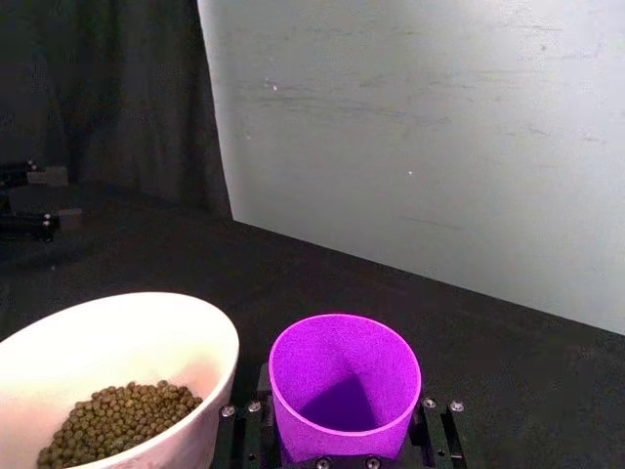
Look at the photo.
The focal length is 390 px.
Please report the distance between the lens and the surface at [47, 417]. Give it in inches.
About 8.7 in from the camera.
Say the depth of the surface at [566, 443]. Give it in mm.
It's roughly 246 mm from the lens.
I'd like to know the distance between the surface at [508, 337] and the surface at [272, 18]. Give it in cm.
The distance is about 72.8 cm.
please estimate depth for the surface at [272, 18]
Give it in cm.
The surface at [272, 18] sits about 77.0 cm away.
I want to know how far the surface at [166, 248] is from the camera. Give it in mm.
Close to 498 mm.
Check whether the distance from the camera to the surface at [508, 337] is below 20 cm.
No
